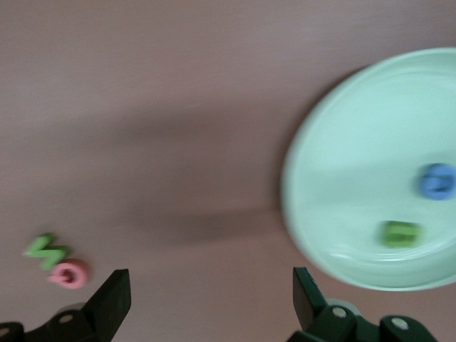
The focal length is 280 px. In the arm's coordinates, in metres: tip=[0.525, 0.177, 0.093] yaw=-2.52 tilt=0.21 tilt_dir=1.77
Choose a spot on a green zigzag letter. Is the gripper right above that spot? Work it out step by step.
Green zigzag letter: at (38, 249)
Where the gripper would land: (225, 205)
Gap right in the picture ≈ -0.188 m
Gap up in the picture ≈ -0.050 m
Picture right, in the arm's axes = (cos(yaw), sin(yaw)) = (cos(-2.52), sin(-2.52)) = (-0.813, -0.582)
Picture up, in the arm's axes = (-sin(yaw), cos(yaw)) = (0.582, -0.813)
Move = gap right * picture right + gap up * picture up = -0.188 * (-0.813, -0.582) + (-0.050) * (0.582, -0.813) = (0.124, 0.150) m
Goal = tip + move = (0.525, 0.177) + (0.124, 0.150) = (0.649, 0.327) m
Length of the move = sqrt(0.124^2 + 0.150^2) = 0.195 m
Lined up (within 0.02 m)? 0.195 >= 0.02, so no
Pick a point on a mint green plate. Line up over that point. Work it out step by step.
Mint green plate: at (361, 149)
Where the gripper would land: (225, 205)
Gap right in the picture ≈ 0.115 m
Gap up in the picture ≈ 0.054 m
Picture right, in the arm's axes = (cos(yaw), sin(yaw)) = (cos(-2.52), sin(-2.52)) = (-0.813, -0.582)
Picture up, in the arm's axes = (-sin(yaw), cos(yaw)) = (0.582, -0.813)
Move = gap right * picture right + gap up * picture up = 0.115 * (-0.813, -0.582) + 0.054 * (0.582, -0.813) = (-0.062, -0.111) m
Goal = tip + move = (0.525, 0.177) + (-0.062, -0.111) = (0.463, 0.066) m
Length of the move = sqrt((-0.062)^2 + (-0.111)^2) = 0.127 m
Lined up before the move (within 0.02 m)? 0.127 >= 0.02, so no
